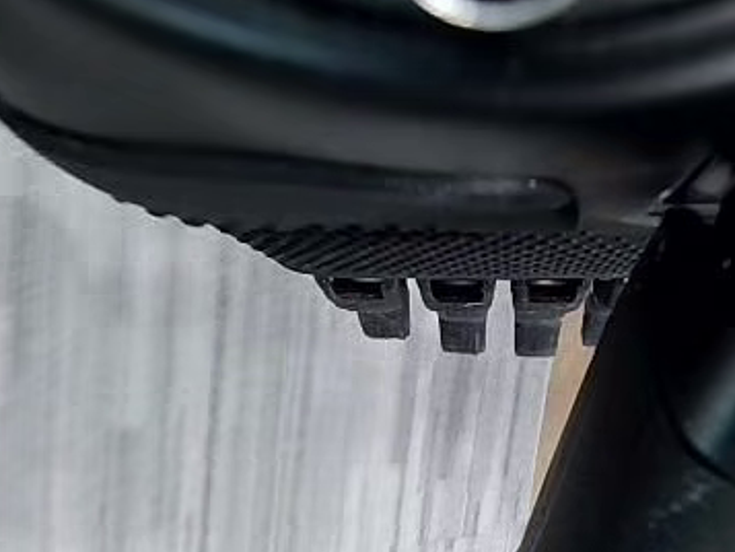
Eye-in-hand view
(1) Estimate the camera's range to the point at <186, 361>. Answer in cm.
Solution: 68.5 cm.
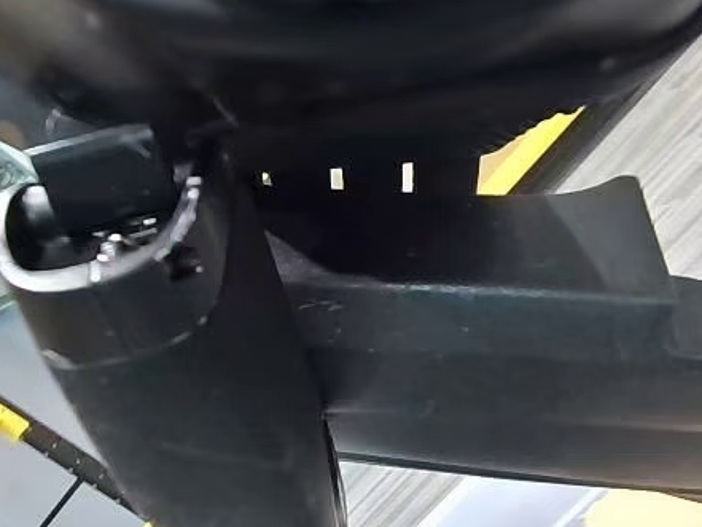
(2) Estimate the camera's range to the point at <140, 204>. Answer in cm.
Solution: 5.6 cm.
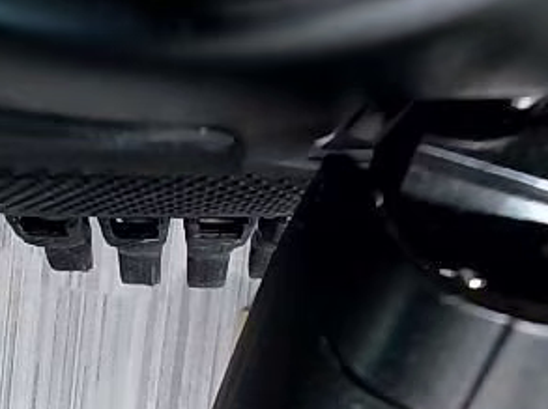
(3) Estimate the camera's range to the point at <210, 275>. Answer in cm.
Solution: 19.9 cm.
